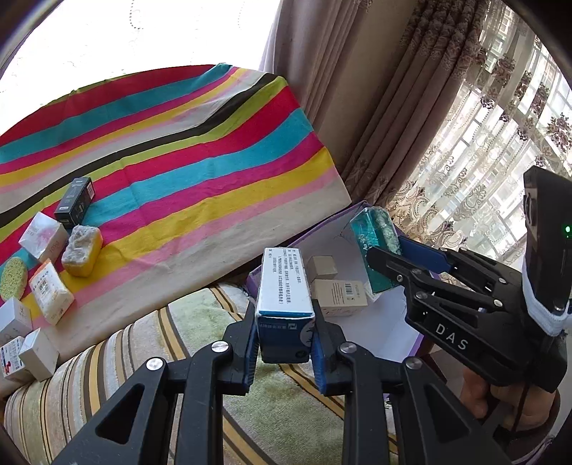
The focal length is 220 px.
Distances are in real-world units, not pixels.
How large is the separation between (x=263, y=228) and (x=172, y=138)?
325 mm

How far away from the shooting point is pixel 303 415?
0.109 m

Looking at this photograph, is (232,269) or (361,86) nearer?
(232,269)

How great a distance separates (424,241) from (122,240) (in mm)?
1226

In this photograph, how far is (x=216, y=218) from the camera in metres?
0.306

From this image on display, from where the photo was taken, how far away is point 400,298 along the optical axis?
441 mm

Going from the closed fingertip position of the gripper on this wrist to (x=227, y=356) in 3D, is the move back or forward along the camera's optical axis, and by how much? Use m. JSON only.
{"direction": "back", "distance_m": 0.059}

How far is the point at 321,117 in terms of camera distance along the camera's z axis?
68.3 centimetres

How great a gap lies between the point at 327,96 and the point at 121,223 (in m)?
0.712

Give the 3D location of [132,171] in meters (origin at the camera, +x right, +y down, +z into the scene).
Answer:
(-0.276, -0.140, 0.321)

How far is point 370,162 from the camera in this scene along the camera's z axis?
926 mm

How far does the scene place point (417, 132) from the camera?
0.696 meters

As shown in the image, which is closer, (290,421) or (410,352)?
(290,421)

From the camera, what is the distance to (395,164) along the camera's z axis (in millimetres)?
837

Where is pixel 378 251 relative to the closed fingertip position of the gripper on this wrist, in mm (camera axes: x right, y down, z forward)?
(69, -32, 16)

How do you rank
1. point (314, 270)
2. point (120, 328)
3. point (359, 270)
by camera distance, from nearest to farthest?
point (120, 328) → point (314, 270) → point (359, 270)

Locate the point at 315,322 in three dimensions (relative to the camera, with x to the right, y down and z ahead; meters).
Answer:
(0.015, 0.034, 0.095)

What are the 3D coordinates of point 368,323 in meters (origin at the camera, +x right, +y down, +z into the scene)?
(0.168, 0.147, 0.388)

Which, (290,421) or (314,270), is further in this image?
(314,270)

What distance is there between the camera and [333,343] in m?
0.081

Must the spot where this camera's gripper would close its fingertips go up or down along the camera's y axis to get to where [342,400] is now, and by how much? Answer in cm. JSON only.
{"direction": "down", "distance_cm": 7.3}

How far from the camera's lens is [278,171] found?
41.2 centimetres

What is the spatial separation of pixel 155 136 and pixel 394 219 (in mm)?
1189

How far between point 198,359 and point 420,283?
116 millimetres

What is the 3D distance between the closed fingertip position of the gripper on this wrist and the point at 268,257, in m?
0.030

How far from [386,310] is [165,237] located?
1.417ft

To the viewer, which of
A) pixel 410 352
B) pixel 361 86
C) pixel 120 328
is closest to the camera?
pixel 120 328
